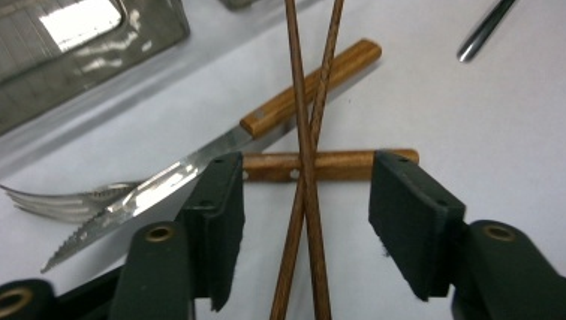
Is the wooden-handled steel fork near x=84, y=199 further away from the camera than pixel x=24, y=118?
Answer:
no
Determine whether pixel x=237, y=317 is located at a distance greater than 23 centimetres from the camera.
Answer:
no
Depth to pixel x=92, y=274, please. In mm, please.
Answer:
approximately 151 millimetres
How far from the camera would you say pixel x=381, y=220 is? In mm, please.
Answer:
approximately 96 millimetres
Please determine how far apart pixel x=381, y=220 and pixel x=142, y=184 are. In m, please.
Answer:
approximately 0.112 metres
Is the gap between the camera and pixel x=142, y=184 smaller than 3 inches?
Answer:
no
